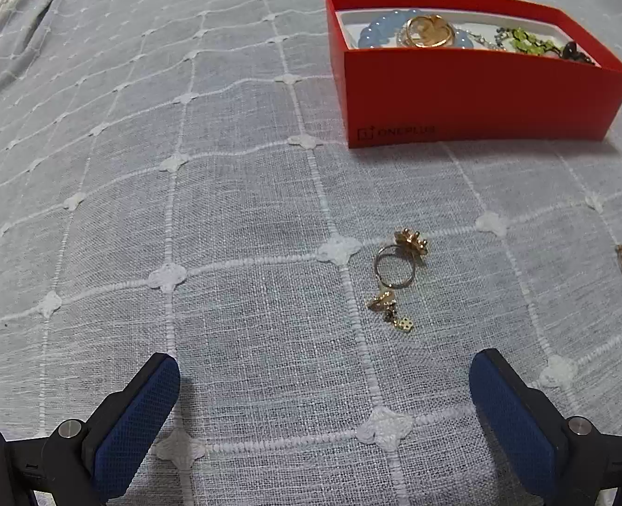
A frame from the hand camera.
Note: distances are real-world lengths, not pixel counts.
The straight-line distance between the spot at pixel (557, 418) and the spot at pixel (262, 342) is 3.7 inches.
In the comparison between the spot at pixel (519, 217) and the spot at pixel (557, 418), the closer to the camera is the spot at pixel (557, 418).
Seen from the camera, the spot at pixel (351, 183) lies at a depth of 5.9 inches.
